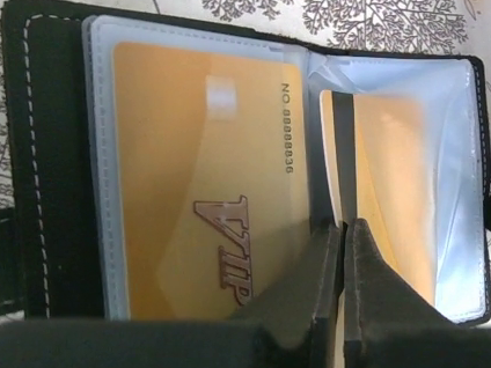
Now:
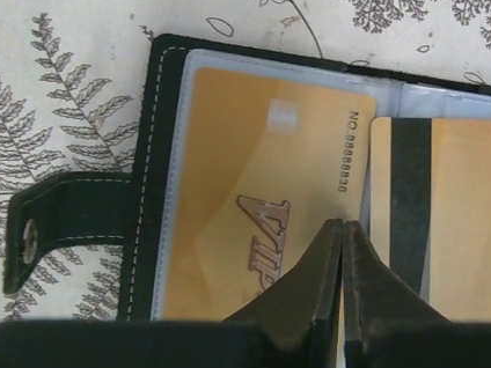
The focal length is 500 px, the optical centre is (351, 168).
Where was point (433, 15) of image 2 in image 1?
[284, 17]
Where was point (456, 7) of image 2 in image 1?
[307, 15]
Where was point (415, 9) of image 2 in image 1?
[267, 7]
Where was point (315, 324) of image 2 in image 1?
on the gripper
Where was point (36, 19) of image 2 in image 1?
out of view
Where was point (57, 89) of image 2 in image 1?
out of view
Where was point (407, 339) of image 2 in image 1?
on the gripper
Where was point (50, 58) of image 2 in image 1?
out of view
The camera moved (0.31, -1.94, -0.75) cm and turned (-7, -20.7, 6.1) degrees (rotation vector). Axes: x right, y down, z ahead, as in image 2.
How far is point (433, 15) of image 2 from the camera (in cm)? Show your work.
In image 1: (284, 17)
Lens distortion: small
Without the rotation = (284, 17) rotated by (7, 20.7, -6.1) degrees = (448, -57)
Parallax in y = -57 − 15 = -72 px
Pixels from centre = -57 − 168 = -225 px
Depth = (focal length × move down − pixels from centre × move ahead) / parallax = (500 × (-1.94) − (-225) × (-0.75)) / (-72) = (-970 − 168.75) / (-72) = -1138.75 / (-72) = 15.8 cm
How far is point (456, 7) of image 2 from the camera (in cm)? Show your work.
In image 1: (307, 15)
Lens distortion: small
Without the rotation = (307, 15) rotated by (7, 20.7, -6.1) degrees = (472, -65)
Parallax in y = -65 − 7 = -72 px
Pixels from centre = -65 − 168 = -233 px
Depth = (focal length × move down − pixels from centre × move ahead) / parallax = (500 × (-1.94) − (-233) × (-0.75)) / (-72) = (-970 − 174.75) / (-72) = -1144.75 / (-72) = 15.9 cm
